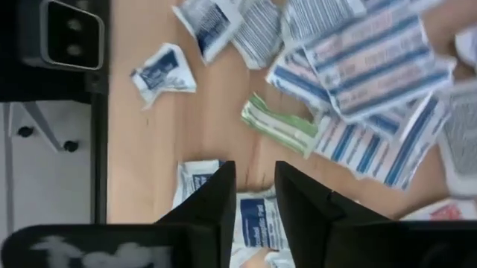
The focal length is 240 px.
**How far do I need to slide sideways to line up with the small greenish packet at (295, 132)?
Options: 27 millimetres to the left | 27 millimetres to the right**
27 millimetres to the right

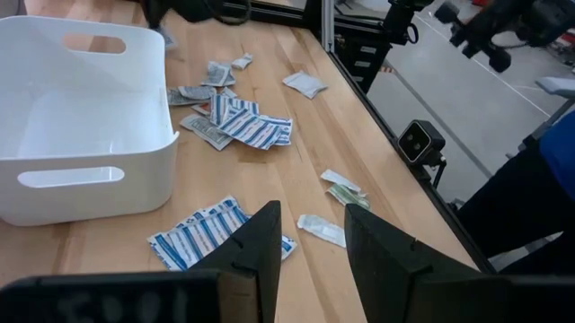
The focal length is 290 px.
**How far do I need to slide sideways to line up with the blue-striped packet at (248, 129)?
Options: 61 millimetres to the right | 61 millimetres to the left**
61 millimetres to the left

